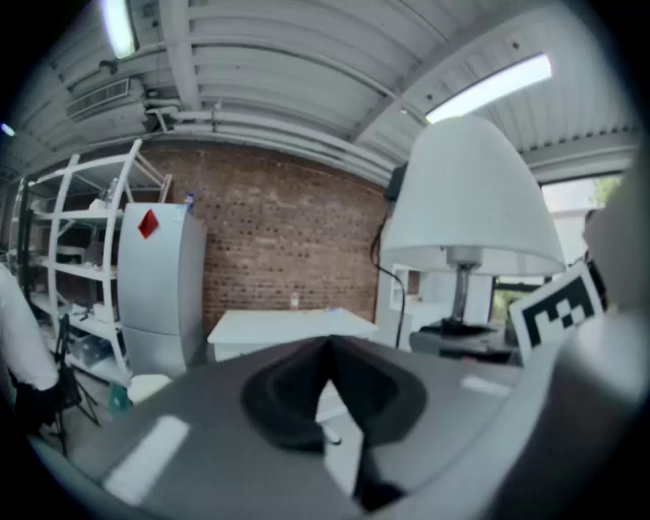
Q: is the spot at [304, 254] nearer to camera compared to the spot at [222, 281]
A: No
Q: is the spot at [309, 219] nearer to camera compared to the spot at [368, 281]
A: Yes
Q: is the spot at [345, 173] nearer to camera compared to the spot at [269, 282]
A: No
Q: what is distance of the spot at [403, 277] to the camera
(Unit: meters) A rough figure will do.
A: Approx. 1.9m
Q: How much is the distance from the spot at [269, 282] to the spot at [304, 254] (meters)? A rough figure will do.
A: Approx. 0.5m
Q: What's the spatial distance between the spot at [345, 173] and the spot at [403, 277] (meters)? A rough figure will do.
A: Approx. 1.6m
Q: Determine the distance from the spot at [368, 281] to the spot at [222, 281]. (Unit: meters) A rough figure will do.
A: Approx. 1.7m
